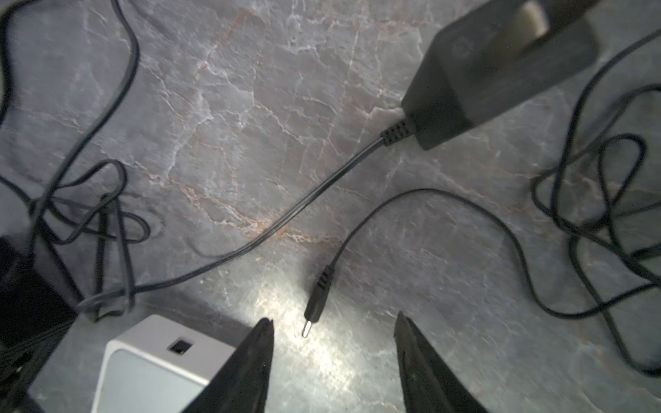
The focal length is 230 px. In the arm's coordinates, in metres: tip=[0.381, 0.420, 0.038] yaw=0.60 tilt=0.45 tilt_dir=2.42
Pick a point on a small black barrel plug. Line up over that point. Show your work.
Small black barrel plug: at (316, 303)
Going straight down, the gripper lands at: (336, 304)
Gap right in the picture ≈ -0.008 m
Gap up in the picture ≈ 0.002 m
Picture right, in the arm's axes = (cos(yaw), sin(yaw)) = (cos(0.60), sin(0.60)) = (0.825, 0.565)
Picture up, in the arm's axes = (-sin(yaw), cos(yaw)) = (-0.565, 0.825)
Move = gap right * picture right + gap up * picture up = -0.008 * (0.825, 0.565) + 0.002 * (-0.565, 0.825) = (-0.008, -0.003) m
Target = tip + move = (0.381, 0.420) + (-0.008, -0.003) = (0.373, 0.417) m
Length of the move = sqrt((-0.008)^2 + (-0.003)^2) = 0.009 m
Lined up to begin with (within 0.02 m)? 0.009 < 0.02, so yes
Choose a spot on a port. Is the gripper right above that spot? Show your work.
Port: at (179, 346)
Going straight down, the gripper lands at: (336, 304)
Gap right in the picture ≈ -0.077 m
Gap up in the picture ≈ -0.019 m
Picture right, in the arm's axes = (cos(yaw), sin(yaw)) = (cos(0.60), sin(0.60)) = (0.825, 0.565)
Picture up, in the arm's axes = (-sin(yaw), cos(yaw)) = (-0.565, 0.825)
Move = gap right * picture right + gap up * picture up = -0.077 * (0.825, 0.565) + (-0.019) * (-0.565, 0.825) = (-0.053, -0.059) m
Target = tip + move = (0.381, 0.420) + (-0.053, -0.059) = (0.328, 0.361) m
Length of the move = sqrt((-0.053)^2 + (-0.059)^2) = 0.079 m
Lined up (within 0.02 m)? 0.079 >= 0.02, so no
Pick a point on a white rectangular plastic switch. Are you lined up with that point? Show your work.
White rectangular plastic switch: at (150, 375)
Going straight down, the gripper lands at: (336, 304)
Gap right in the picture ≈ -0.085 m
Gap up in the picture ≈ -0.027 m
Picture right, in the arm's axes = (cos(yaw), sin(yaw)) = (cos(0.60), sin(0.60)) = (0.825, 0.565)
Picture up, in the arm's axes = (-sin(yaw), cos(yaw)) = (-0.565, 0.825)
Move = gap right * picture right + gap up * picture up = -0.085 * (0.825, 0.565) + (-0.027) * (-0.565, 0.825) = (-0.055, -0.070) m
Target = tip + move = (0.381, 0.420) + (-0.055, -0.070) = (0.326, 0.350) m
Length of the move = sqrt((-0.055)^2 + (-0.070)^2) = 0.089 m
Lined up (within 0.02 m)? 0.089 >= 0.02, so no
